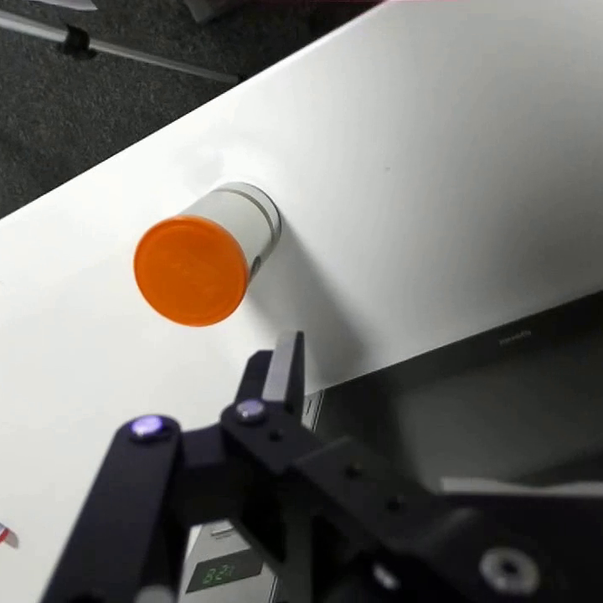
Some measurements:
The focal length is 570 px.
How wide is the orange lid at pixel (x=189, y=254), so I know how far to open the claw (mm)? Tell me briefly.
The orange lid at pixel (x=189, y=254) is roughly 75 millimeters across.
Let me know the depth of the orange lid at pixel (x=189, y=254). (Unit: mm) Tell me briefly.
From the viewpoint of this photo, the orange lid at pixel (x=189, y=254) is 373 millimeters away.
